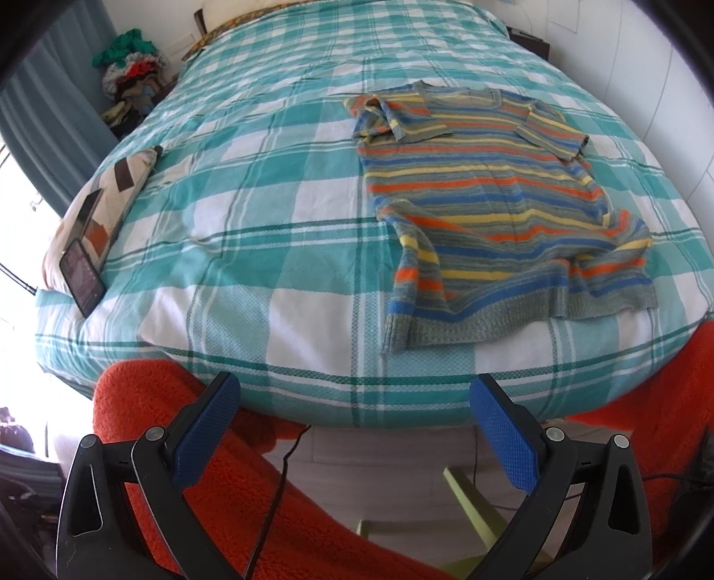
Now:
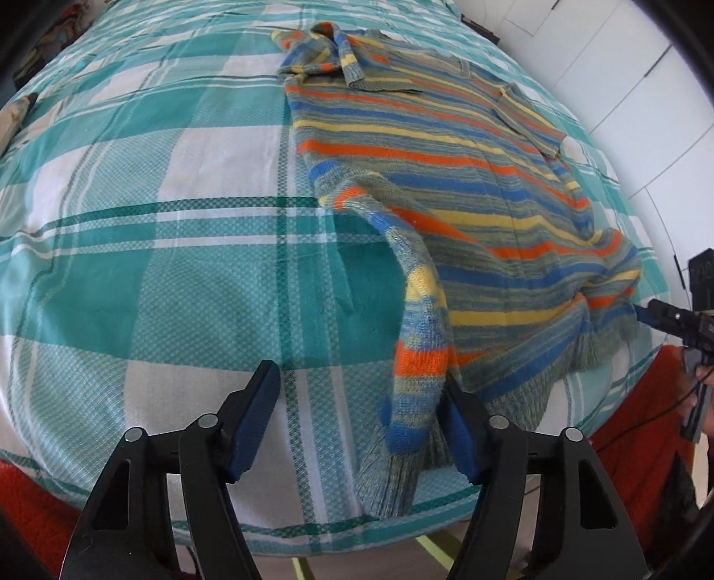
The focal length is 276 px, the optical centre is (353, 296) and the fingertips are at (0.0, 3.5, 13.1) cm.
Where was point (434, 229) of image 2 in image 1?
[438, 226]
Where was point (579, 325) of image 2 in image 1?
[549, 277]
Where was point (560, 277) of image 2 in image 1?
[543, 249]
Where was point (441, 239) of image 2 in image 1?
[444, 231]
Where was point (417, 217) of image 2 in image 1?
[426, 220]
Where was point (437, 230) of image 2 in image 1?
[441, 226]
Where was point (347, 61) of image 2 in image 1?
[393, 125]
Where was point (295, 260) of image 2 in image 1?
[365, 248]
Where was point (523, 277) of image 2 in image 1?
[514, 252]
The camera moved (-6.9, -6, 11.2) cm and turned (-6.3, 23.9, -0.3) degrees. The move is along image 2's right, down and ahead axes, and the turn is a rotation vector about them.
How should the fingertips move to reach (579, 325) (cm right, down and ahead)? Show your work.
Match in image 1: (549, 277)
Lens distortion: too large to triangulate
Depth: about 13.6 cm
Right of the camera: about 14.9 cm
Down from the camera: about 1.9 cm
Offset = (right, down, depth) - fingertips = (14.9, 1.9, 13.6) - (0.0, 3.5, 13.1) = (14.9, -1.6, 0.5) cm
Between the fingers? no
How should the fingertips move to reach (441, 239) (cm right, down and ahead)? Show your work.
Match in image 1: (444, 231)
Lens distortion: small
With the camera's turn undone = (444, 231) rotated by (6.3, -23.9, 0.3) degrees = (327, 202)
Parallax in x = 327 - 441 = -114 px
Pixels from centre = 327 - 353 = -26 px
Depth = (focal length * move right - pixels from centre * move ahead) / parallax = (276 * (-6.9) - (-26) * 11.2) / (-114) = (-1904.4 - (-291.2)) / (-114) = -1613.2 / (-114) = 14.2 cm
Right of the camera: about 4.7 cm
Down from the camera: about -3.0 cm
Offset = (right, down, depth) - fingertips = (4.7, -3.0, 14.2) - (0.0, 3.5, 13.1) = (4.7, -6.5, 1.1) cm
Between the fingers? no
